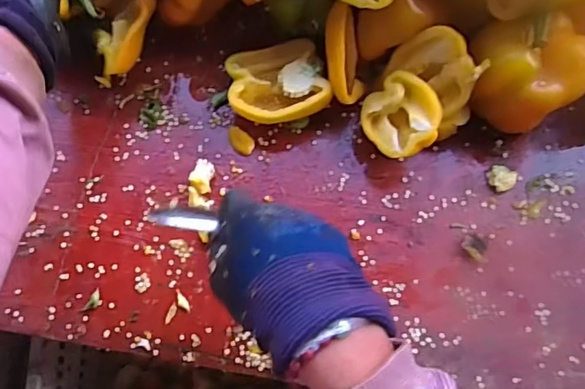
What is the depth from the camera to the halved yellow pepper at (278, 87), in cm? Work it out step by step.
Opposite edges: (227, 100), (325, 76)
Real span across the line of sight ≈ 9.5 cm
Span in pixels = √((325 − 227)² + (100 − 76)²) = 101 px
Focal length ≈ 510 px
Distance from the camera = focal length × real span / span in pixels = 510 × 9.5 / 101 = 48.0 cm
